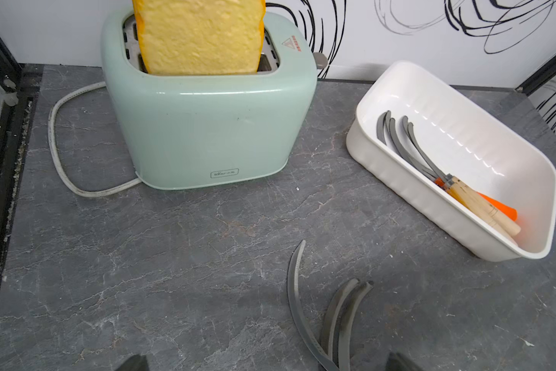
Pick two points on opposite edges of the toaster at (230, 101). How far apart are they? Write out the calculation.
True size ≈ 20.5 cm
Edge pixels: (111, 98), (309, 104)
Apparent size = √((309 - 111)² + (104 - 98)²) = 198 px
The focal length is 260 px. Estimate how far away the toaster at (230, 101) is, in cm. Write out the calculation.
Distance from the camera = focal length · true size / apparent size = 260 · 20.5 / 198 = 26.9 cm
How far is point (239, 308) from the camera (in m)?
0.326
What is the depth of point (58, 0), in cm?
37.6
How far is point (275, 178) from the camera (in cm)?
41.6
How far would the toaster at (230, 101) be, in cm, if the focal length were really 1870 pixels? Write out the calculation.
Distance from the camera = focal length · true size / apparent size = 1870 · 20.5 / 198 = 193.6 cm
